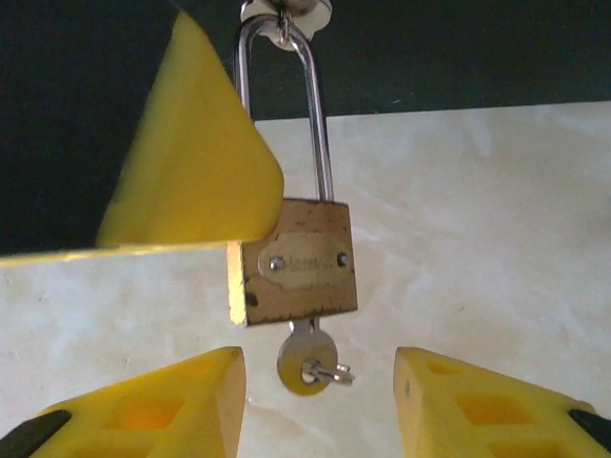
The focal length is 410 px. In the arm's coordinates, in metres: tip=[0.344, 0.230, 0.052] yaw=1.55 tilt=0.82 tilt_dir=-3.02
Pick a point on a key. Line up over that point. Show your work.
Key: pixel (304, 360)
Spot straight below the gripper: (323, 363)
Offset right in the picture ≈ -0.003 m
Offset up in the picture ≈ 0.000 m
Picture right, in the arm's axes = (cos(yaw), sin(yaw)) = (cos(1.55), sin(1.55)) = (0.021, 1.000)
Picture up, in the arm's axes = (-sin(yaw), cos(yaw)) = (-1.000, 0.021)
Move = offset right × picture right + offset up × picture up = -0.003 × (0.021, 1.000) + 0.000 × (-1.000, 0.021) = (0.000, -0.003) m
Target = tip + move = (0.344, 0.230) + (0.000, -0.003) = (0.344, 0.227) m
Distance to move = √(0.000² + (-0.003)²) = 0.003 m
Lined up to begin with (within 0.02 m)? 0.003 < 0.02, so yes
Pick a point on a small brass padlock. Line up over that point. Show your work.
Small brass padlock: pixel (294, 262)
Spot straight below the gripper: (323, 363)
Offset right in the picture ≈ -0.003 m
Offset up in the picture ≈ 0.019 m
Picture right, in the arm's axes = (cos(yaw), sin(yaw)) = (cos(1.55), sin(1.55)) = (0.021, 1.000)
Picture up, in the arm's axes = (-sin(yaw), cos(yaw)) = (-1.000, 0.021)
Move = offset right × picture right + offset up × picture up = -0.003 × (0.021, 1.000) + 0.019 × (-1.000, 0.021) = (-0.019, -0.003) m
Target = tip + move = (0.344, 0.230) + (-0.019, -0.003) = (0.325, 0.227) m
Distance to move = √((-0.019)² + (-0.003)²) = 0.019 m
Lined up to begin with (within 0.02 m)? 0.019 < 0.02, so yes
